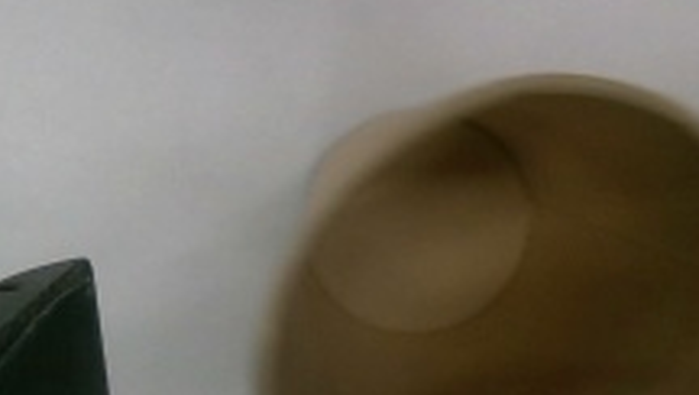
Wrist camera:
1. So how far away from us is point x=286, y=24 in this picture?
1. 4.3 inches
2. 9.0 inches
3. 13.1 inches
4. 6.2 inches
4
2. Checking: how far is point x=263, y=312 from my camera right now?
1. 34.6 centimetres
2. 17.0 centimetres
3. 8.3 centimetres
2
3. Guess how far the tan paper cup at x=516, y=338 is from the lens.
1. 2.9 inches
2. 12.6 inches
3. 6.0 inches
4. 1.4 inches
3
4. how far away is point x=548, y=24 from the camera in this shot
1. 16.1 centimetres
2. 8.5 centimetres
1
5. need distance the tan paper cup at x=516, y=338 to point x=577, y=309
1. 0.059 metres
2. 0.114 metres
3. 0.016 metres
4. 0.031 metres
3
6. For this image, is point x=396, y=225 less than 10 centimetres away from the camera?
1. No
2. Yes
1
